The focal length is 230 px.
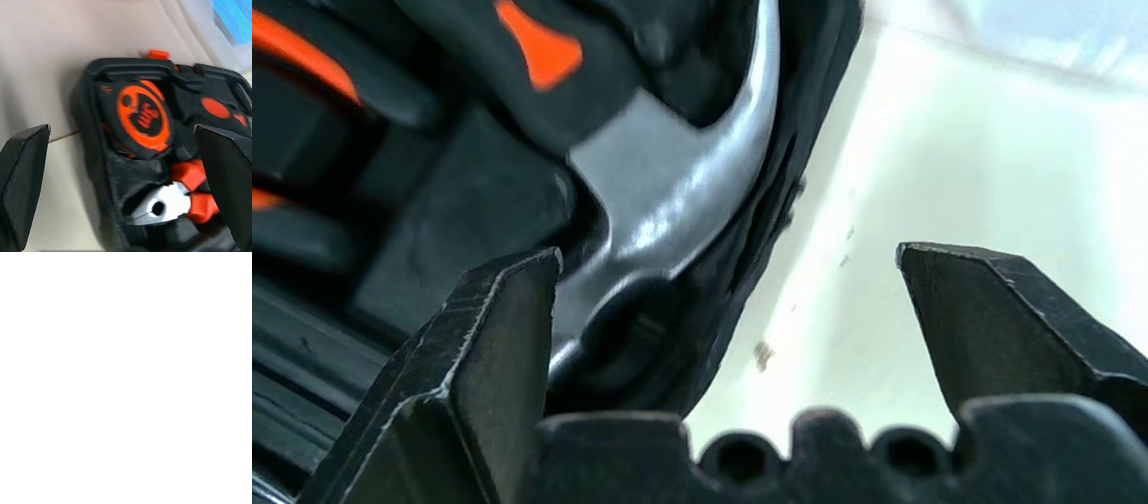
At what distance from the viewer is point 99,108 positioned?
0.141 m

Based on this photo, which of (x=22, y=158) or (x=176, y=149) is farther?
(x=176, y=149)

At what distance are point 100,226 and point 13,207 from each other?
3.14 inches

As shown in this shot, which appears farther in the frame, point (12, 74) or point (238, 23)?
point (238, 23)

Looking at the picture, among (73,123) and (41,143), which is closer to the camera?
(41,143)

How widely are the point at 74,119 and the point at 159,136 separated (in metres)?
0.059

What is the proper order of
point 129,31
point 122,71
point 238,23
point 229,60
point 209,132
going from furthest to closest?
point 238,23 → point 229,60 → point 129,31 → point 122,71 → point 209,132

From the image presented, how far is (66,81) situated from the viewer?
0.162 m

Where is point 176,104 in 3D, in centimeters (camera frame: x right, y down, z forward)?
(4.0, -1.8, 19.1)

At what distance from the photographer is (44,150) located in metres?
0.095

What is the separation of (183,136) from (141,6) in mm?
170

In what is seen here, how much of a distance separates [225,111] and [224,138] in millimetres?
150

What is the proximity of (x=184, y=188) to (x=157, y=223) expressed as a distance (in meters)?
0.033

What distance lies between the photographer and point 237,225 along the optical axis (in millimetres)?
78

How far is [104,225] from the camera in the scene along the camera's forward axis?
0.126m

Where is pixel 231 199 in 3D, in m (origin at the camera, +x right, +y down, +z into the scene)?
(0.035, 0.025, 0.081)

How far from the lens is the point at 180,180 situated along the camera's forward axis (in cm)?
16.0

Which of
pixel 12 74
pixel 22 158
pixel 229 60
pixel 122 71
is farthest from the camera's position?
pixel 229 60

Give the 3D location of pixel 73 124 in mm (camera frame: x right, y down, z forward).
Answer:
(-36, -1, 153)

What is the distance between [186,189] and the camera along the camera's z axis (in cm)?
16.0

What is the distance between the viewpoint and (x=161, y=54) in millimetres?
231

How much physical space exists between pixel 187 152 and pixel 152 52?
0.351ft

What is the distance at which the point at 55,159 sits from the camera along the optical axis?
0.451 feet
